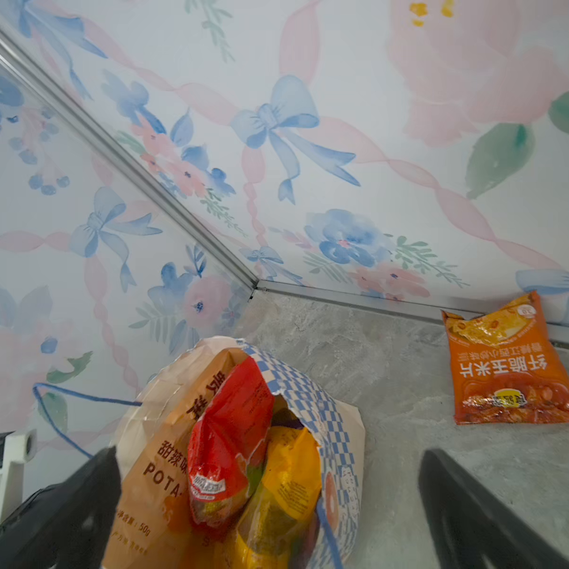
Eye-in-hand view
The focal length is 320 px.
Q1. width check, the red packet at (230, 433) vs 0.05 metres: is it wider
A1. yes

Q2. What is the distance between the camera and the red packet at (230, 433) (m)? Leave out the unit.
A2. 0.341

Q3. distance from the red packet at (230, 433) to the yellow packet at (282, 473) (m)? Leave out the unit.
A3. 0.066

